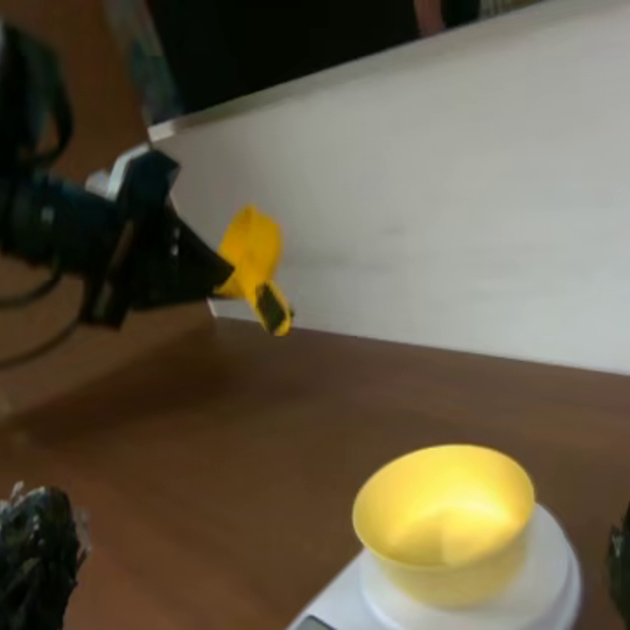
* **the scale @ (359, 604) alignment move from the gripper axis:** Right 4 millimeters, down 268 millimeters
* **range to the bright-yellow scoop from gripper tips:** 297 millimeters
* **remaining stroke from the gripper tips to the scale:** 196 millimeters
